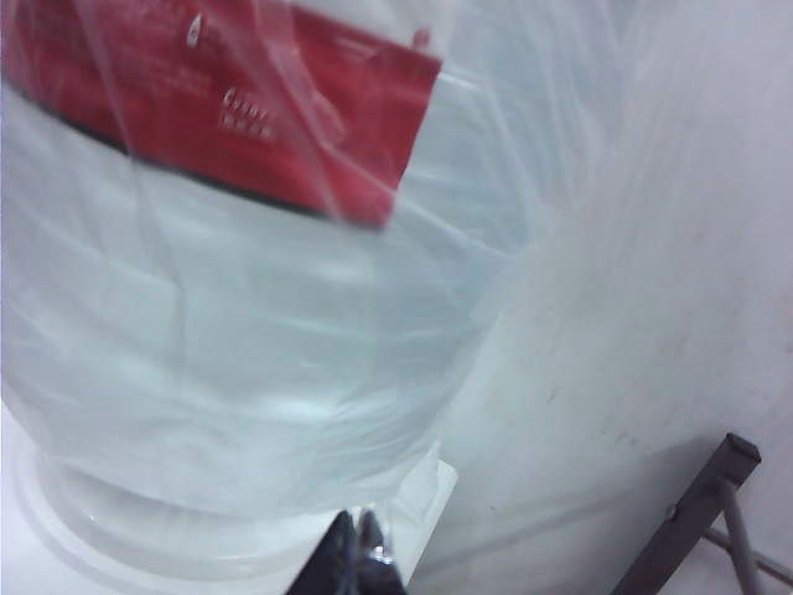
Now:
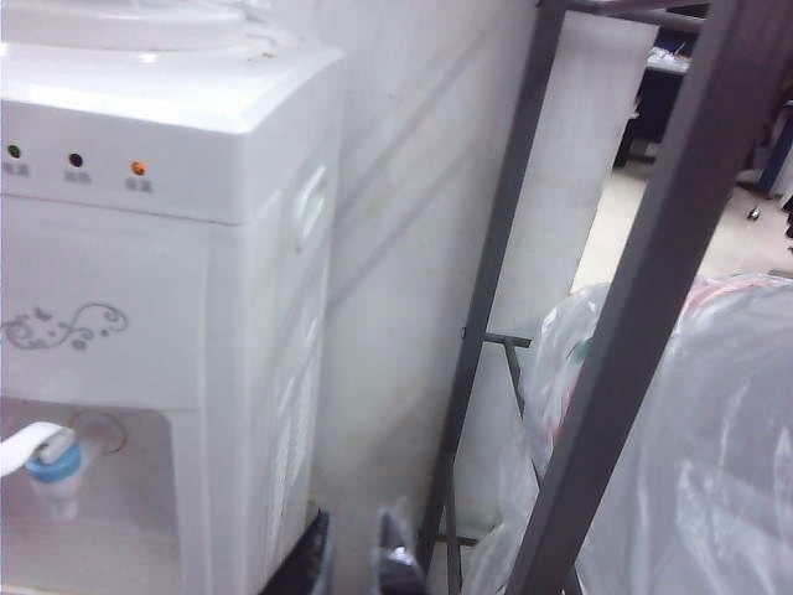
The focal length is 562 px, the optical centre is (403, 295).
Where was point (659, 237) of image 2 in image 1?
out of view
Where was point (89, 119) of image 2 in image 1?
out of view
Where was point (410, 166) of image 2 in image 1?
[491, 573]
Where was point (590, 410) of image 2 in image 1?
out of view
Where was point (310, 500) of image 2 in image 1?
out of view
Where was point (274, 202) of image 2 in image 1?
out of view
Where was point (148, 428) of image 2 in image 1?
out of view
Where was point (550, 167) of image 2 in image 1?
out of view
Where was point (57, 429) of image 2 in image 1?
out of view
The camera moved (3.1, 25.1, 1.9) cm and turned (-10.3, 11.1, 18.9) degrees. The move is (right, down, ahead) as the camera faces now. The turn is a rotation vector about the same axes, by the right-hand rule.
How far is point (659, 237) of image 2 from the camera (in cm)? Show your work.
Match in image 1: out of view, so can't triangulate
Estimated depth ~ 18.0 cm
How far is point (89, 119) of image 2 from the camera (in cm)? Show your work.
Match in image 1: out of view, so can't triangulate
Estimated depth ~ 21.5 cm
